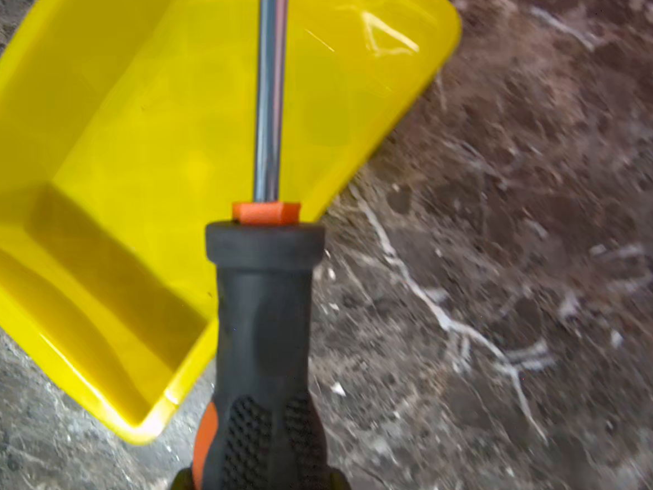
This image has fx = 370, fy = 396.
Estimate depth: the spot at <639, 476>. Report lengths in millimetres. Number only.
249
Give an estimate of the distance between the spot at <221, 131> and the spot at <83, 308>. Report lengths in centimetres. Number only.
14.1
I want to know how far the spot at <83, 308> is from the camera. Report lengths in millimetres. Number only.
214
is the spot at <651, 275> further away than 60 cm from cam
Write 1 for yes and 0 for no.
0
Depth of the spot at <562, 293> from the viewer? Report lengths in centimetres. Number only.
25.3
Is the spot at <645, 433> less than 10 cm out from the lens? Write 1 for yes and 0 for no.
0
